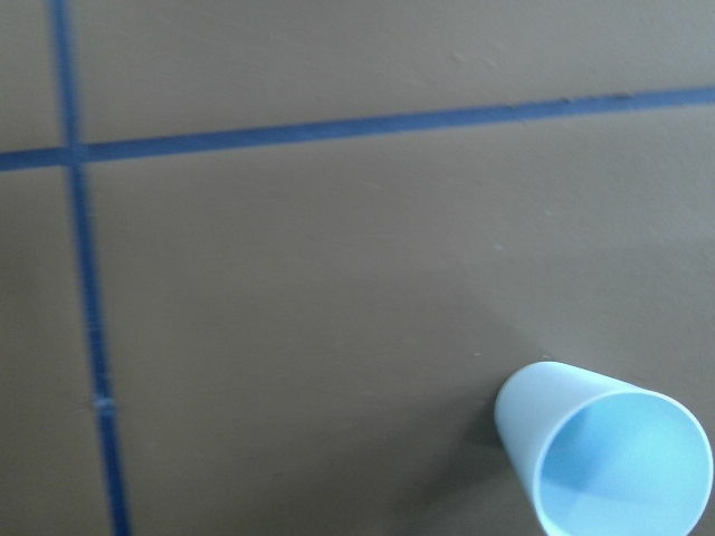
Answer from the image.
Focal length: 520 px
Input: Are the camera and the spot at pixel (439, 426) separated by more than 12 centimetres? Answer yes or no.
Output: yes
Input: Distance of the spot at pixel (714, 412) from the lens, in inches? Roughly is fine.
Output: 12 inches
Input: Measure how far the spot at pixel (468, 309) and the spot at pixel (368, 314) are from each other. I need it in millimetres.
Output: 56 millimetres
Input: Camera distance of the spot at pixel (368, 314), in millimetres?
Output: 287 millimetres
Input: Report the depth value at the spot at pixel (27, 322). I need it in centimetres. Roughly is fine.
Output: 28 centimetres
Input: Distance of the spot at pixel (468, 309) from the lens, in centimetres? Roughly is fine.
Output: 29 centimetres
